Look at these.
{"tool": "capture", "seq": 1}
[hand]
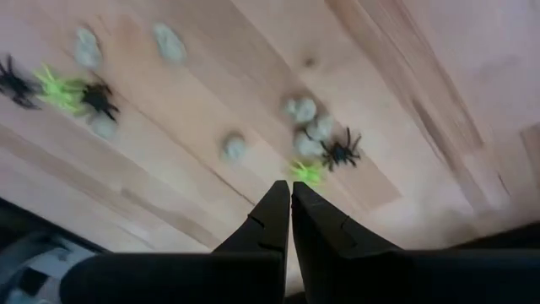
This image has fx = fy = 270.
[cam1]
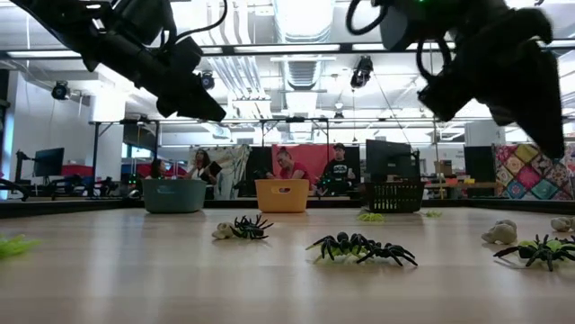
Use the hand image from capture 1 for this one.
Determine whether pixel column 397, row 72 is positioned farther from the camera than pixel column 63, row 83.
Nope
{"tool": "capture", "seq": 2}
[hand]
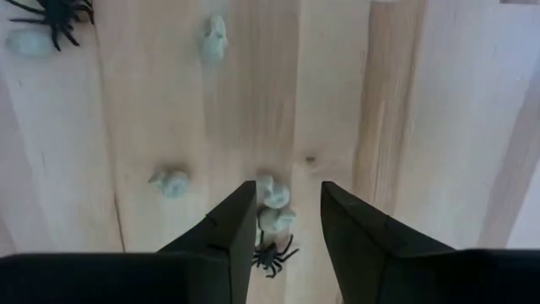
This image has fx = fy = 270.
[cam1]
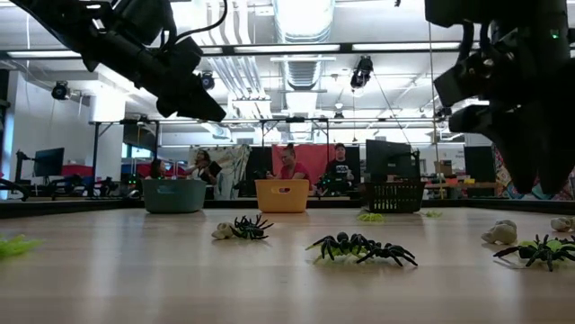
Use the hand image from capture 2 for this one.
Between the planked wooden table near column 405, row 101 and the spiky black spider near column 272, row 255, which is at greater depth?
spiky black spider
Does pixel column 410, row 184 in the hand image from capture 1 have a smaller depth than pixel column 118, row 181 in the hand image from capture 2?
Nope
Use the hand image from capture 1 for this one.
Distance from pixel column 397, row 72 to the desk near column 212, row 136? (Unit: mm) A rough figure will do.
113
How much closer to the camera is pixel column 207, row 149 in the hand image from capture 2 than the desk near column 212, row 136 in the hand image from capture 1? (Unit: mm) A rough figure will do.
41
